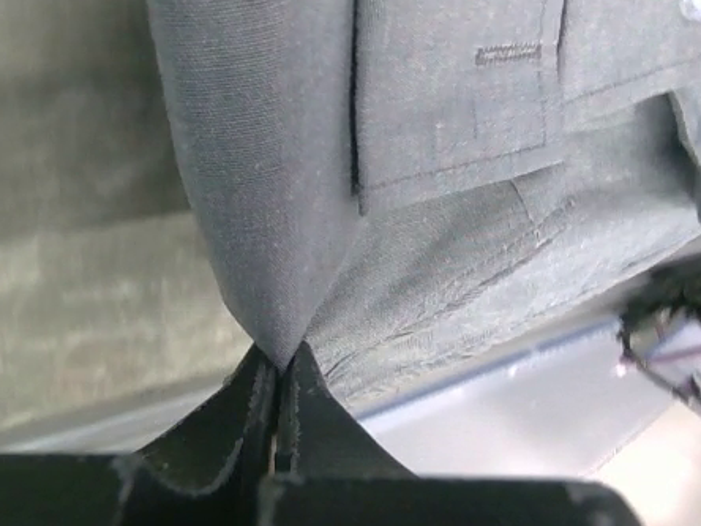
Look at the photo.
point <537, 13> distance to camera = 14 centimeters
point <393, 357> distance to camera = 19 centimeters
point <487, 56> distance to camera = 14 centimeters
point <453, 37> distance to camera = 13 centimeters
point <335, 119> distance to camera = 12 centimeters
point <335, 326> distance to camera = 17 centimeters
